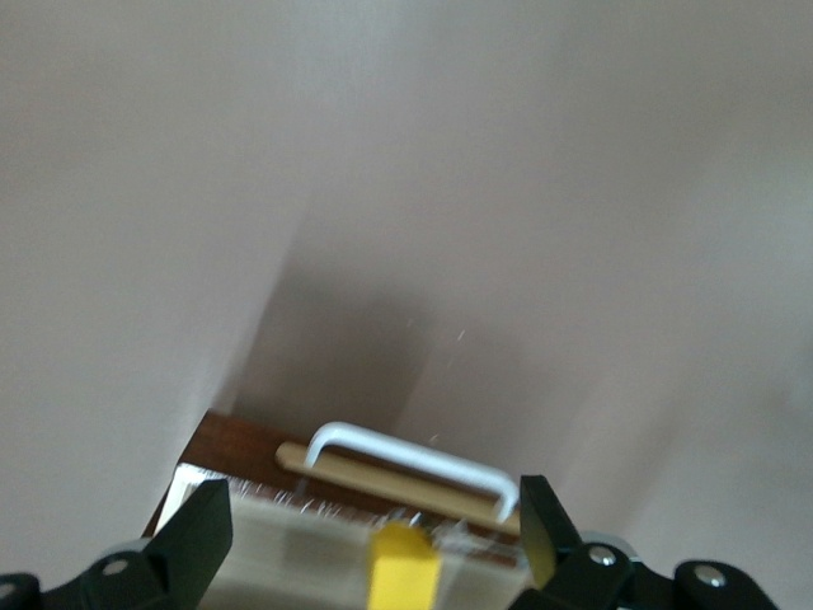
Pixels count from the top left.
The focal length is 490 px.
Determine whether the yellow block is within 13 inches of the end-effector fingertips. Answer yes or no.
Yes.

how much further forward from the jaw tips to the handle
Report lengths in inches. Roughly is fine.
~7 inches.

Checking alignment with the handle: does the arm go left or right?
Left.

